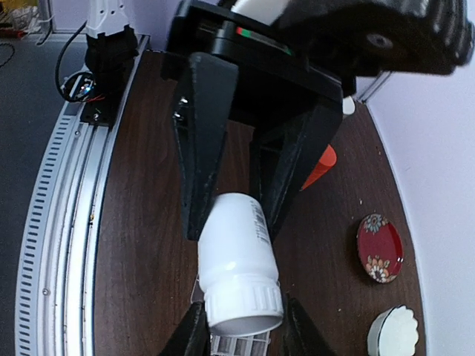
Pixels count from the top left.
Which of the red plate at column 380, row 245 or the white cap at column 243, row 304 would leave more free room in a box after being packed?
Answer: the white cap
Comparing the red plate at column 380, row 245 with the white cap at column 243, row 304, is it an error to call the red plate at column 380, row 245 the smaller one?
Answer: yes
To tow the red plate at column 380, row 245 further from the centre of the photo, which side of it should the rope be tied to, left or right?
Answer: right
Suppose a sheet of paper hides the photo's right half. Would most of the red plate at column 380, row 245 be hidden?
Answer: yes
